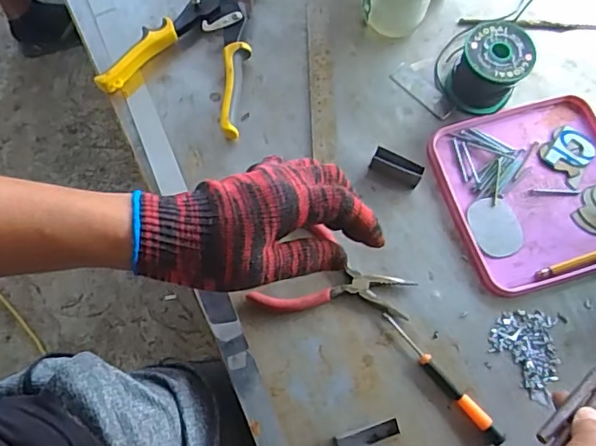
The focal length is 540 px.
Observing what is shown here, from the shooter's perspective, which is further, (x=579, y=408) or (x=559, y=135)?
(x=559, y=135)

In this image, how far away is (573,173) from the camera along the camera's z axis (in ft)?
1.848

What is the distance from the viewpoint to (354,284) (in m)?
0.510

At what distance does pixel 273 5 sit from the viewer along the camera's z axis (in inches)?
24.60

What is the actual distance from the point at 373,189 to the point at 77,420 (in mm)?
342

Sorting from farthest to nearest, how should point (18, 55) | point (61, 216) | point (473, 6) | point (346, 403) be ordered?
point (18, 55), point (473, 6), point (346, 403), point (61, 216)

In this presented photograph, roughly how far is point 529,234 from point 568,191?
2.72 inches

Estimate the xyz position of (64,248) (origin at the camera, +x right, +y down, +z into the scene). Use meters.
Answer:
(-0.143, 0.016, 0.330)

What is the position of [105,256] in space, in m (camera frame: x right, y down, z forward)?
(-0.120, 0.021, 0.337)

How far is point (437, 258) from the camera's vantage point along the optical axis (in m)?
0.534

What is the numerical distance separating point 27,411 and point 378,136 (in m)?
0.409

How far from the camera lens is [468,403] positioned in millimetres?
477

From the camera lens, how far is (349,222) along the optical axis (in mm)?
368

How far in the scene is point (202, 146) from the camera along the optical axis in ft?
1.862

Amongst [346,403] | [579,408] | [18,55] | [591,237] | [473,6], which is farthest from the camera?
[18,55]

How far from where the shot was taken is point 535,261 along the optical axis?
0.527m

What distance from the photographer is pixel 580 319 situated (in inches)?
20.36

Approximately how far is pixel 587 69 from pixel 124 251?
1.811ft

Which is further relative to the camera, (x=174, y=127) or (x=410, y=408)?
(x=174, y=127)

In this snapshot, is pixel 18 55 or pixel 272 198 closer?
pixel 272 198

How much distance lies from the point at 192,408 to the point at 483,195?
351mm

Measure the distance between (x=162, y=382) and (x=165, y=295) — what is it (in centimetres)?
77.7

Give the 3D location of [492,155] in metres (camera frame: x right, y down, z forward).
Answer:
(0.205, -0.071, 0.566)
